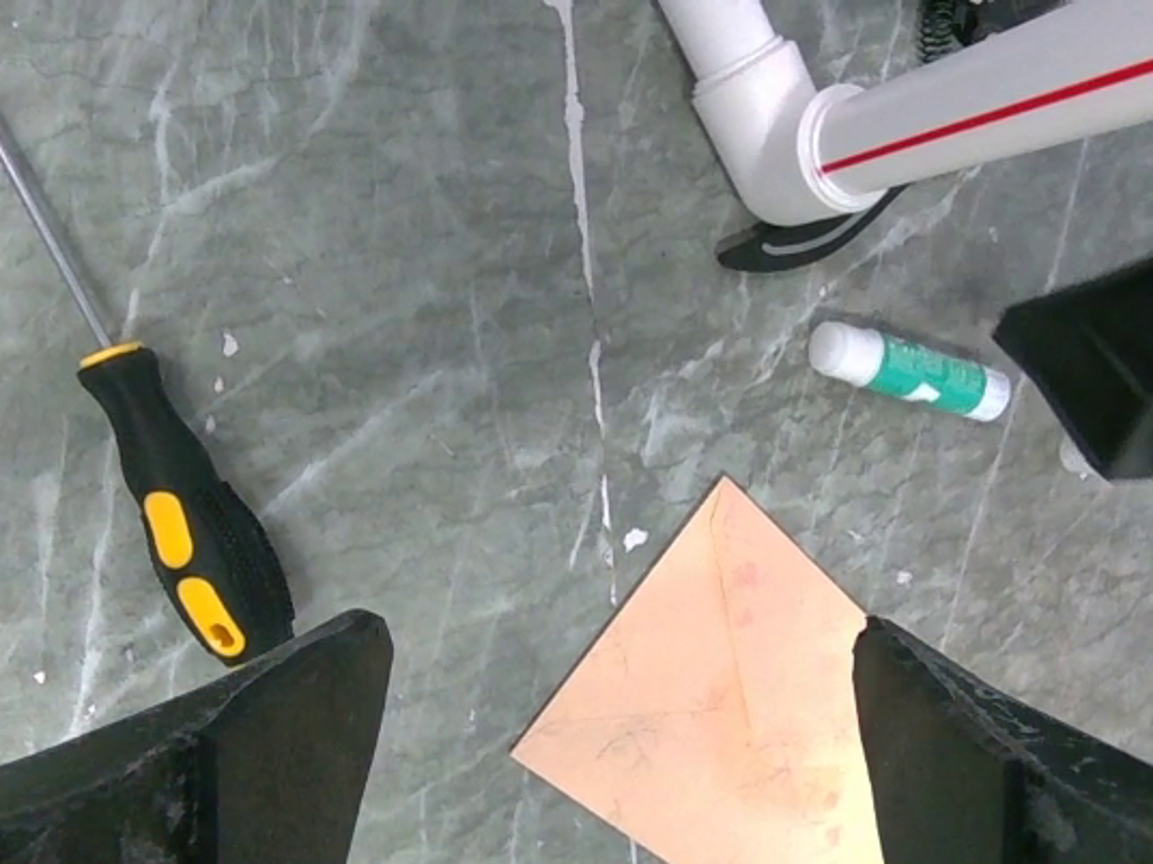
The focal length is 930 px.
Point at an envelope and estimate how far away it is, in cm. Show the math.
Location: (693, 736)
Opposite edges: (665, 859), (856, 607)
Size in the image = √((856 - 665)² + (859 - 607)²) = 316 px
Physical size ≈ 11.1 cm
Depth = focal length · physical size / size in the image = 930 · 11.1 / 316 = 32.7 cm
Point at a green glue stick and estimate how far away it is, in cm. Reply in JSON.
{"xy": [870, 360], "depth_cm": 30.3}
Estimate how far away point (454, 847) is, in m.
0.286
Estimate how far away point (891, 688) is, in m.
0.125
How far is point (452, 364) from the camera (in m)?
0.265
